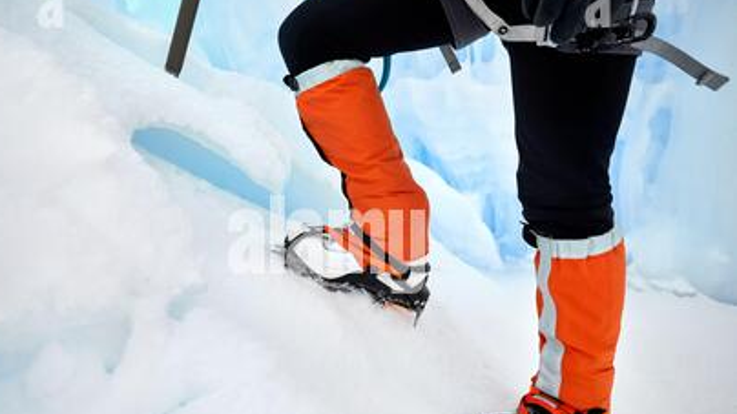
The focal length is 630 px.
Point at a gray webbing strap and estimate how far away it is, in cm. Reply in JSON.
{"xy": [683, 62], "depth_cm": 115.7}
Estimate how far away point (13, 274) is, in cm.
113.8
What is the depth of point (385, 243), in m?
1.48
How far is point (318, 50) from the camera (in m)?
1.33
